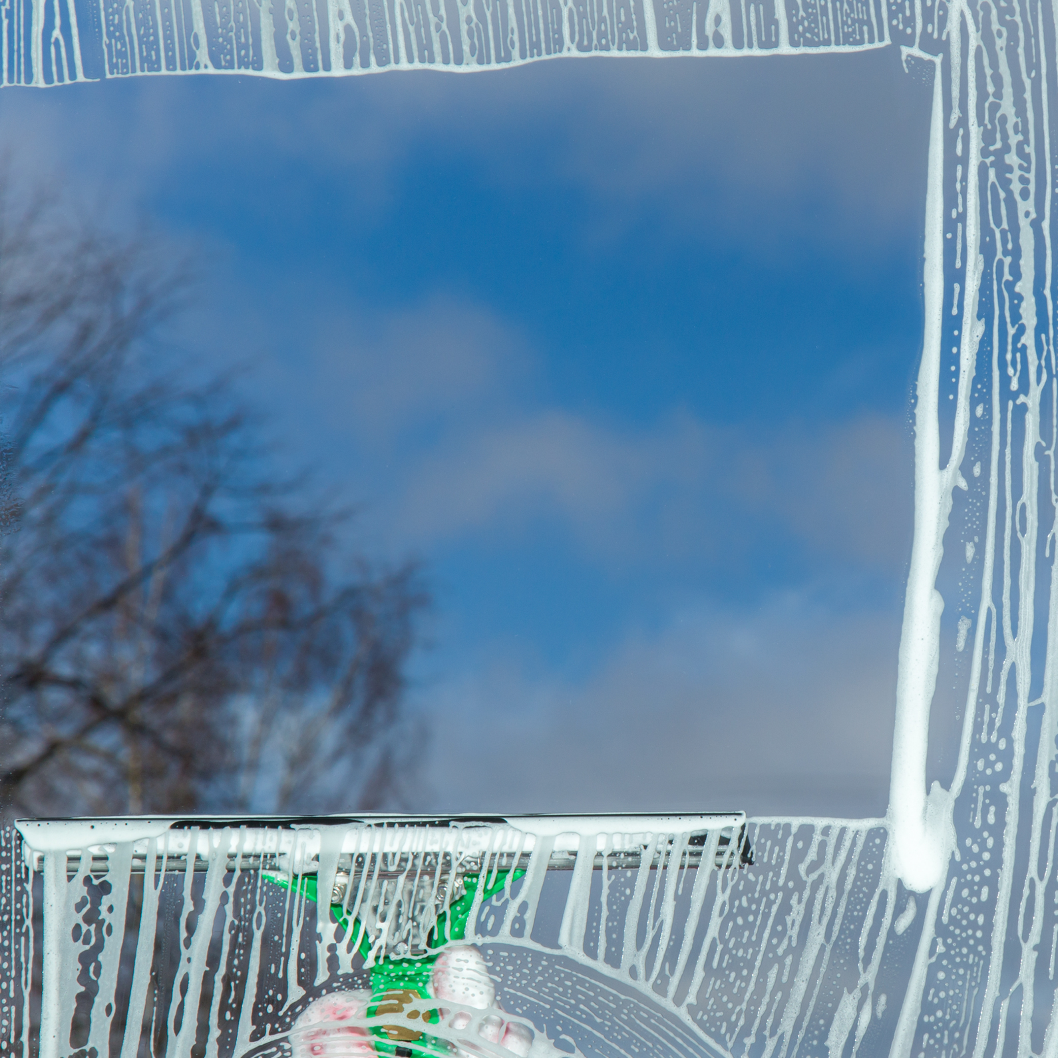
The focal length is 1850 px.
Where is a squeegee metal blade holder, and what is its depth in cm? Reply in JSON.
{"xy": [377, 849], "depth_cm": 88.4}
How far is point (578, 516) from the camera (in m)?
0.910
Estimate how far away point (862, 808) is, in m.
0.894
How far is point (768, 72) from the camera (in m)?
0.928
